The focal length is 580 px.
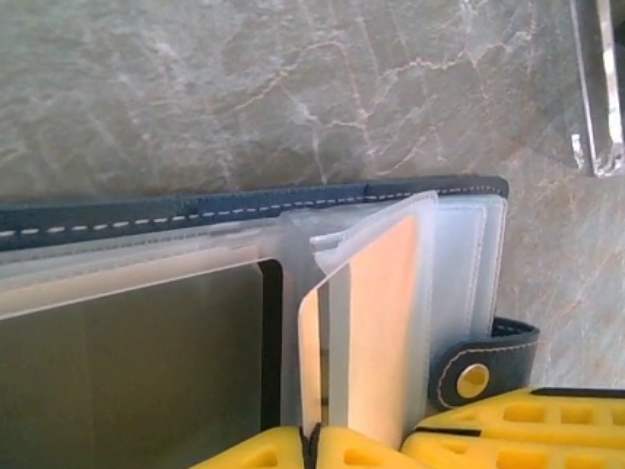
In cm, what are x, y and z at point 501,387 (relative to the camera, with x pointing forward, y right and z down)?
(15.4, 5.1, 4.1)

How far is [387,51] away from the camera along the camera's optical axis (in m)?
0.12

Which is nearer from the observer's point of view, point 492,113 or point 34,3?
point 34,3

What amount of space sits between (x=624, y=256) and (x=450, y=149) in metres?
0.16

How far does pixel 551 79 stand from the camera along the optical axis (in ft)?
0.58

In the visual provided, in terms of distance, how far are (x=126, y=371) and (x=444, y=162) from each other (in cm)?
9.3

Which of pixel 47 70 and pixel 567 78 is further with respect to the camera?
pixel 567 78

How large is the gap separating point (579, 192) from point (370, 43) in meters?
0.13

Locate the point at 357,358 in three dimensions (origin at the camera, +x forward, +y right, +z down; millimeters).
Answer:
(114, 9, 25)

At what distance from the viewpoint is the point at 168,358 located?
0.09 metres

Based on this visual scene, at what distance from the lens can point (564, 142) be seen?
0.19m

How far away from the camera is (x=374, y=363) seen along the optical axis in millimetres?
121

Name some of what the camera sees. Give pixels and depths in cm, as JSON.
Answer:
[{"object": "counter", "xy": [135, 24], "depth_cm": 8.2}]

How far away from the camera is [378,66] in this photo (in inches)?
4.71

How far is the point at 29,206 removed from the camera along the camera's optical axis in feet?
0.24

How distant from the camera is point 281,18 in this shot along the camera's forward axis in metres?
0.10

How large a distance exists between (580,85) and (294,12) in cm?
12.8
